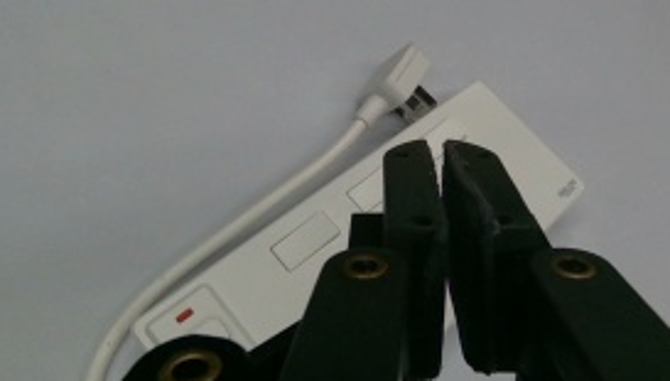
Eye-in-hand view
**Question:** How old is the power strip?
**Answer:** Can't tell from the photo.

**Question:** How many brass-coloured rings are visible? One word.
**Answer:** Three

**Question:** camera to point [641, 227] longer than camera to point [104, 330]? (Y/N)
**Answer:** Y

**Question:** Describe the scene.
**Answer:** A white power strip lies diagonally on a plain, pale grey surface, with its white cord curving alongside it to a plug near the far end. A small red mark is visible near the strip's lower left end. The black jaws of a gripper reach in from the bottom and cover part of the strip.

